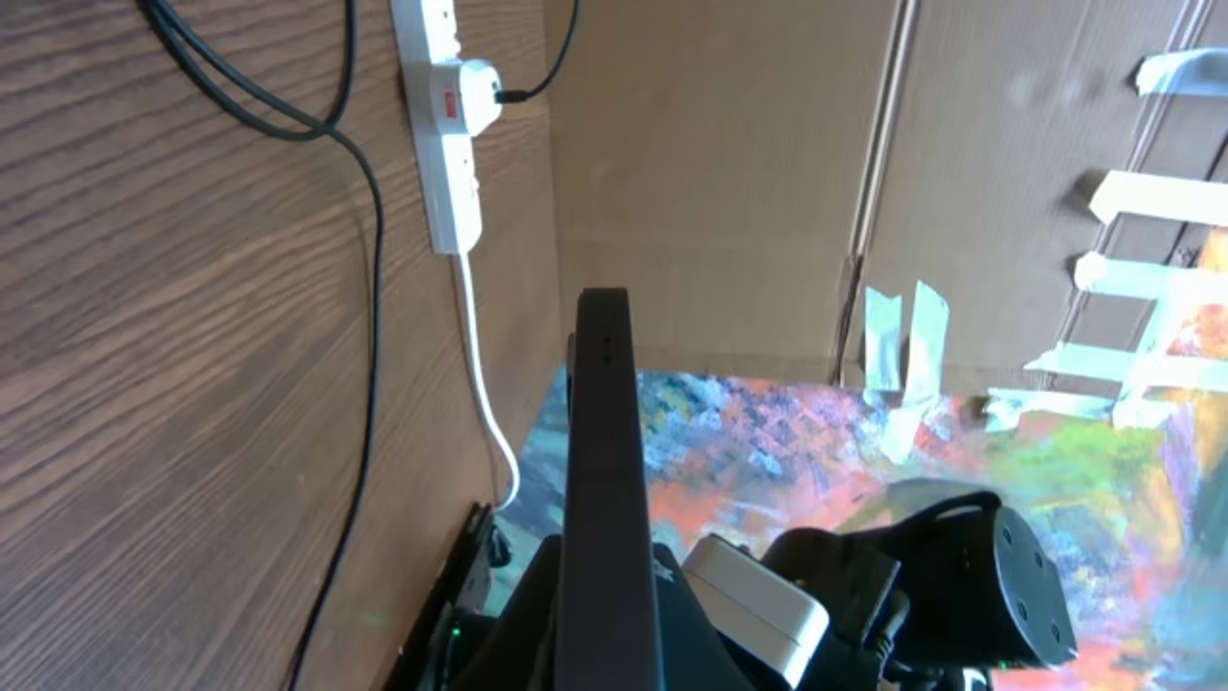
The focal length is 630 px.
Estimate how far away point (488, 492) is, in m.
0.697
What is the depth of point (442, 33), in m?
0.452
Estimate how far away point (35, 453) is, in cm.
22.0
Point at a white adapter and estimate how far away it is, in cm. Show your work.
Pixel: (453, 85)
Edge pixels: (413, 130), (498, 115)
Apparent size = √((498 - 413)² + (130 - 115)²) = 86 px
Real size ≈ 6.5 cm
Depth = focal length · real size / apparent size = 630 · 6.5 / 86 = 47.6 cm
